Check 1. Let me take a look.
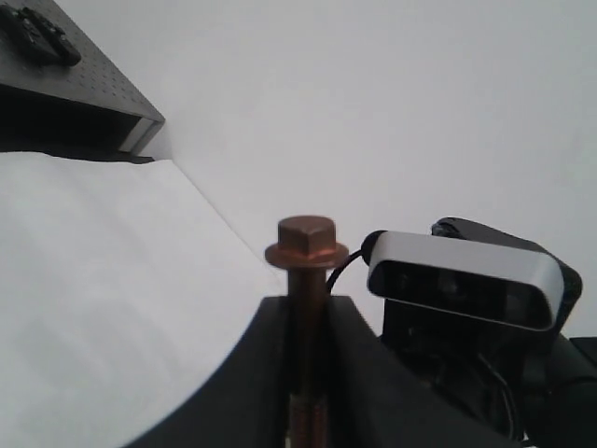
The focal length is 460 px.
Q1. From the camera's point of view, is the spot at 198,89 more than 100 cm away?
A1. no

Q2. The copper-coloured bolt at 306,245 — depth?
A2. 10.2 cm

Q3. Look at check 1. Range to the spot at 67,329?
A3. 38.4 cm

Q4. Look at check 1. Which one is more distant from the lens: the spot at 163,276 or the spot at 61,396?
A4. the spot at 163,276

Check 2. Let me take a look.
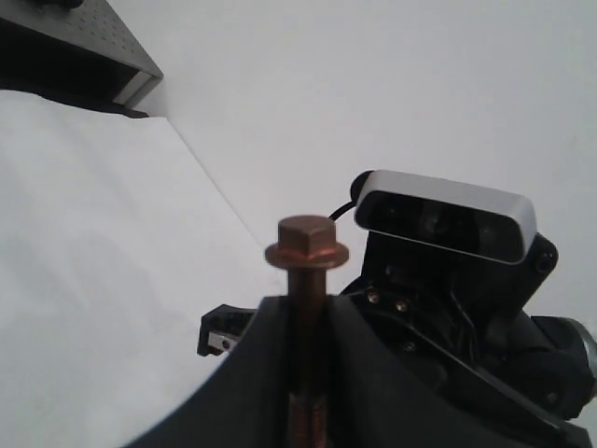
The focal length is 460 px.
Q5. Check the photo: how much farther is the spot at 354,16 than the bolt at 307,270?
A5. 61.2 cm

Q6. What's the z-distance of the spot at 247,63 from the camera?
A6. 76.9 cm

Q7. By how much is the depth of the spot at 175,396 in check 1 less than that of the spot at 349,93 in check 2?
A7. 31.2 cm

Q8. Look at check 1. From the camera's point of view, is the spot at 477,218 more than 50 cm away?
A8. yes

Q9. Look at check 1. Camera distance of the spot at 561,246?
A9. 66.6 cm

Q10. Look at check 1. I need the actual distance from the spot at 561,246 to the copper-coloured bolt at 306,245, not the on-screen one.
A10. 67.8 cm

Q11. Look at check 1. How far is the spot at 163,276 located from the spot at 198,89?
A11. 39.0 cm

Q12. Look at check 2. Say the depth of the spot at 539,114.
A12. 66.7 cm

